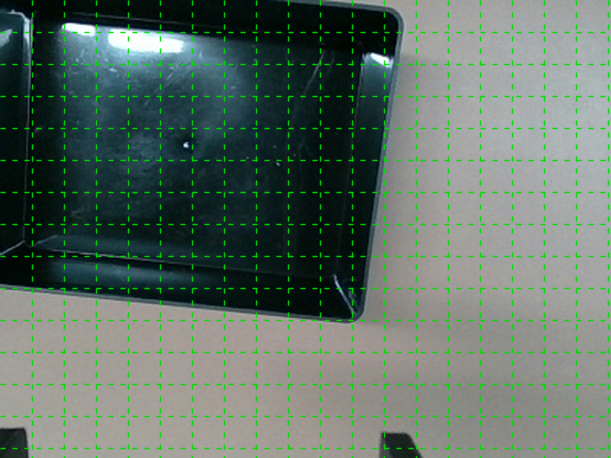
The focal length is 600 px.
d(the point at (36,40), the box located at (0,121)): 87 millimetres.
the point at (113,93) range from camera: 532 millimetres.
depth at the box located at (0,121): 486 millimetres.
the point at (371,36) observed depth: 504 millimetres.
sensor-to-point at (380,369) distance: 590 millimetres.
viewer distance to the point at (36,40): 519 millimetres.
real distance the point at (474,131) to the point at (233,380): 327 millimetres.
